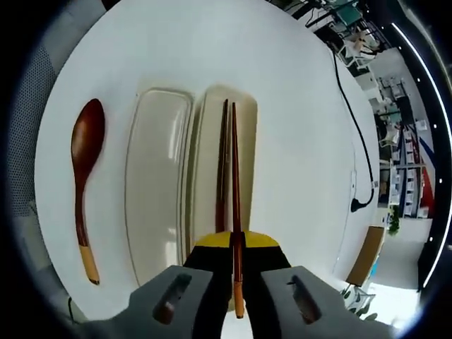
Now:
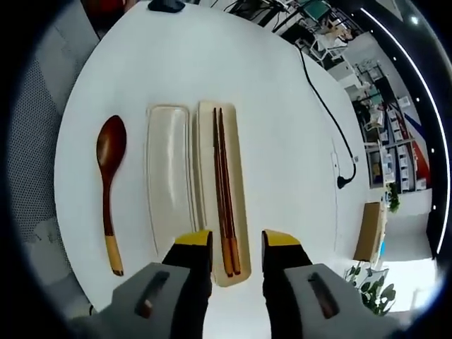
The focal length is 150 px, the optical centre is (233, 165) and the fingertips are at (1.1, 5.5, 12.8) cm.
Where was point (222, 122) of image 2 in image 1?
[234, 119]
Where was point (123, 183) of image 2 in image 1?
[100, 183]
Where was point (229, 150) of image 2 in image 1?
[241, 154]
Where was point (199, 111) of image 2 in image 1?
[206, 100]
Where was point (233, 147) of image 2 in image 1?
[246, 152]
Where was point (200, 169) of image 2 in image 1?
[195, 174]
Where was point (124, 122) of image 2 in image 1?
[105, 108]
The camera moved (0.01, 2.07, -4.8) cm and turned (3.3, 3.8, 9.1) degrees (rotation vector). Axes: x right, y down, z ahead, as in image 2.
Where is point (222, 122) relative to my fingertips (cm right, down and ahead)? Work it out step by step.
In image 1: (234, 119)
Lens distortion: small
With the camera's turn undone = (234, 119) rotated by (-3.3, -3.8, -9.1) degrees = (218, 129)
Disparity in y = 129 - 122 = 7 px, too small to triangulate
Depth by eye ≈ 19.1 cm
Right of the camera ≈ -1.5 cm
Down from the camera ≈ -5.7 cm
From the fingertips = (right, down, depth) - fingertips = (-1.5, -5.7, 19.1) - (1.1, 5.5, 12.8) = (-2.6, -11.2, 6.3) cm
Between the fingers? no
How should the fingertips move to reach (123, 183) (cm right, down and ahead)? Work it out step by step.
In image 1: (100, 183)
Lens distortion: too large to triangulate
Depth by eye ≈ 13.3 cm
Right of the camera ≈ -12.3 cm
Down from the camera ≈ 2.0 cm
From the fingertips = (right, down, depth) - fingertips = (-12.3, 2.0, 13.3) - (1.1, 5.5, 12.8) = (-13.4, -3.5, 0.5) cm
Between the fingers? no
